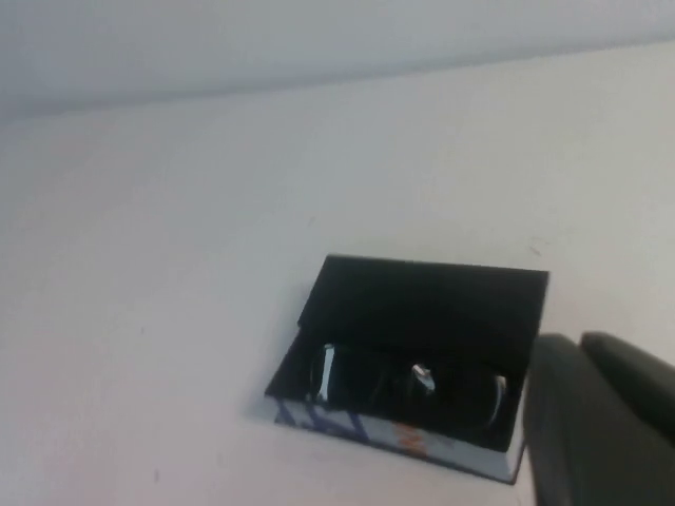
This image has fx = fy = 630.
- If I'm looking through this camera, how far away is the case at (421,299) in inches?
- around 17.2 inches
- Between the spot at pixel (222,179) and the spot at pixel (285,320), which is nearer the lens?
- the spot at pixel (285,320)
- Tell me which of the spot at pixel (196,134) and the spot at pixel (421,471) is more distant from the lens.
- the spot at pixel (196,134)
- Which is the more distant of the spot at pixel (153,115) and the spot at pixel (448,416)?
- the spot at pixel (153,115)
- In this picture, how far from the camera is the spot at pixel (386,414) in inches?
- around 15.3 inches
